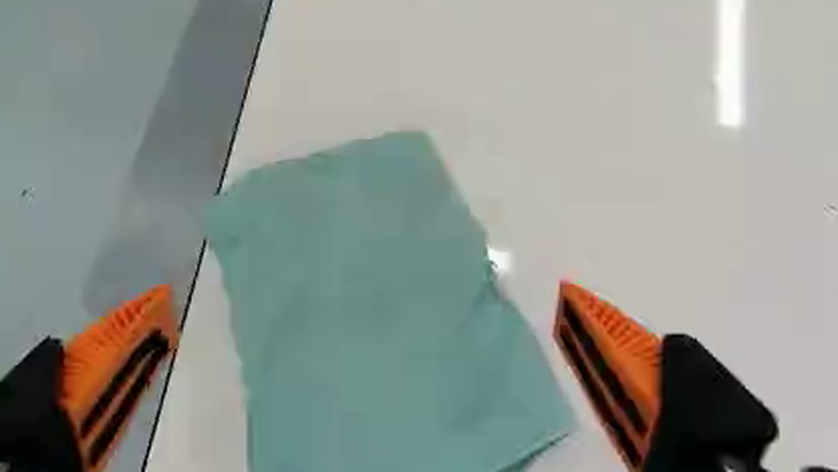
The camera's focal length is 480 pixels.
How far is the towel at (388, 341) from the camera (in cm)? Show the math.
Actual span ≈ 17.3 cm
Opposite edges: (239, 372), (522, 315)
Span in the image = √((522 − 239)² + (372 − 315)²) = 289 px
Distance from the camera = focal length × actual span ÷ span in the image = 480 × 17.3 ÷ 289 = 28.7 cm
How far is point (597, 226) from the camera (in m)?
0.309
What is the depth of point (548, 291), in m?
0.298
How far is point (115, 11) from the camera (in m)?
1.394
